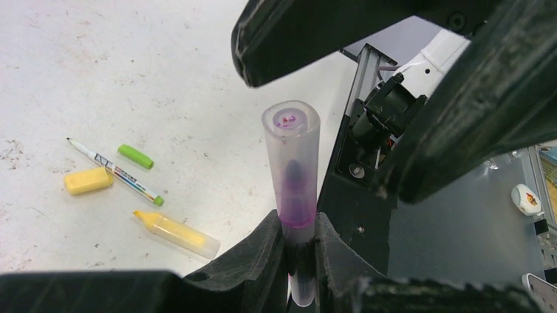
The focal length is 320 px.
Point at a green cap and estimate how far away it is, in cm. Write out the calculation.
Location: (127, 150)
Edges: (119, 147), (152, 165)
Size in pixels = sqrt((152 - 119)**2 + (165 - 147)**2) = 38 px
True size ~ 4.5 cm
Distance = focal length * true size / size in pixels = 320 * 4.5 / 38 = 37.9 cm
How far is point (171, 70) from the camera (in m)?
0.49
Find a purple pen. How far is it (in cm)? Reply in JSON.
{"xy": [290, 118], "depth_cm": 6.9}
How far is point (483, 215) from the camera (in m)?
0.66
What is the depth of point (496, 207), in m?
0.69
